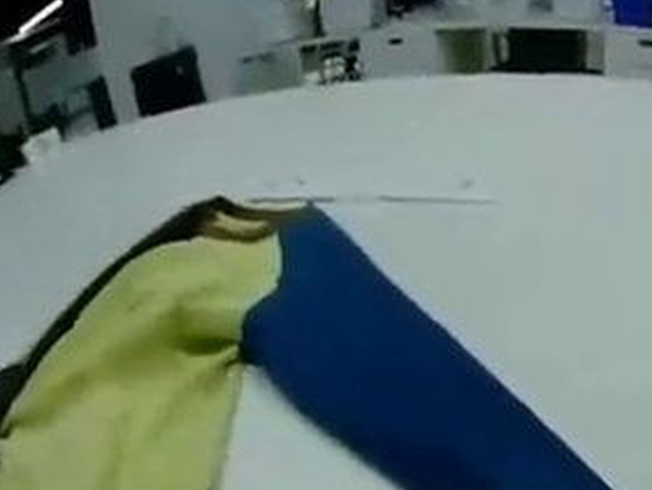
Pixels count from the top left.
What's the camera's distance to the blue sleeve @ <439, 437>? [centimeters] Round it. Approximately 22 cm.
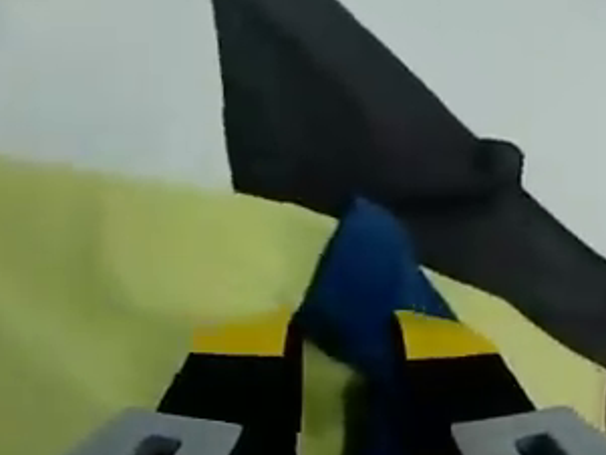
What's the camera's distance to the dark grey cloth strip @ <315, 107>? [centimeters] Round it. Approximately 22 cm.
